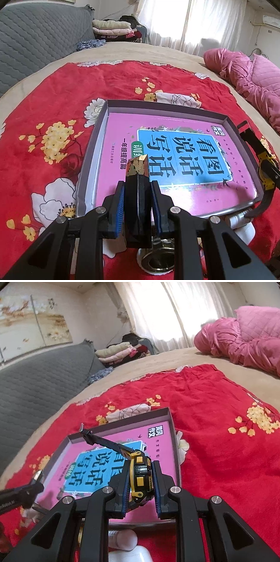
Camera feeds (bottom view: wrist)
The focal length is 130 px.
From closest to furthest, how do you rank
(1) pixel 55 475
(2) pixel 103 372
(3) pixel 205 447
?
(3) pixel 205 447 → (1) pixel 55 475 → (2) pixel 103 372

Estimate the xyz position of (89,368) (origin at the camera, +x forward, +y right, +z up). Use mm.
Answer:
(1446, -616, 653)

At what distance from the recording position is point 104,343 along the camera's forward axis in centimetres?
232.5

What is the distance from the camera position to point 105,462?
243 millimetres

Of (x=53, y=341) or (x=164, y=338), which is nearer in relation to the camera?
(x=53, y=341)

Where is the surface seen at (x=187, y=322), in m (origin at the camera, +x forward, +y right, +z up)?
(1.912, 0.883, 1.944)

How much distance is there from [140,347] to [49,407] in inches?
73.09

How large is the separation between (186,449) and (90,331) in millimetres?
2781

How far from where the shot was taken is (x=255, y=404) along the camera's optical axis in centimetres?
21.1

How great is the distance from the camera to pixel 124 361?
1757mm

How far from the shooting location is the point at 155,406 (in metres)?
0.360

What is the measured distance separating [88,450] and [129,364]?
55.32 inches

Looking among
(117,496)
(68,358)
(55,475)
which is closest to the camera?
(117,496)

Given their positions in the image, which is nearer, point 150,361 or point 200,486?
point 200,486

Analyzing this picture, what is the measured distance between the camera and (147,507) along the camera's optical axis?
140mm

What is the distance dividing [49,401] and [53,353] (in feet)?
1.800

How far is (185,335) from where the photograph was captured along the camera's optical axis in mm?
2067

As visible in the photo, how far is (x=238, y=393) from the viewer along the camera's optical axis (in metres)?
0.283

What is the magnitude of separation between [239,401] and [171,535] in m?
0.311

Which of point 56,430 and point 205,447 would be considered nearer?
point 205,447

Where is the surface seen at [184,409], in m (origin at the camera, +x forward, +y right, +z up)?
(0.307, 0.107, 0.031)

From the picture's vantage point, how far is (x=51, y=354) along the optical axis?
94.8 cm

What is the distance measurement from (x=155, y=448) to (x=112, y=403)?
28.6 cm
